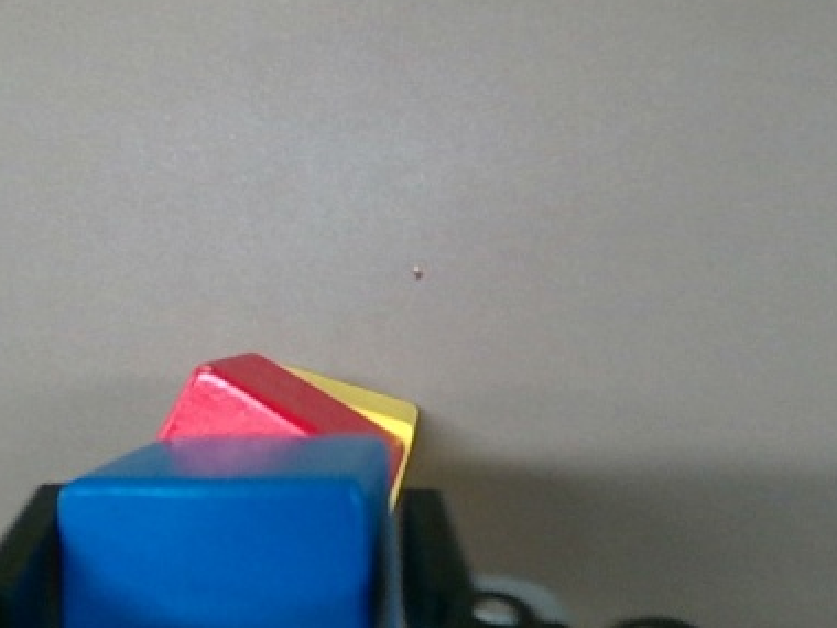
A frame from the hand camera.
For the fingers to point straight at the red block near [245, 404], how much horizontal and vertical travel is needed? Left by 0.002 metres, then up by 0.017 metres.
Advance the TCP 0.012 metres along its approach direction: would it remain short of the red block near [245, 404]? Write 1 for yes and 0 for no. 1
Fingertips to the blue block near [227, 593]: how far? 0.031 metres.
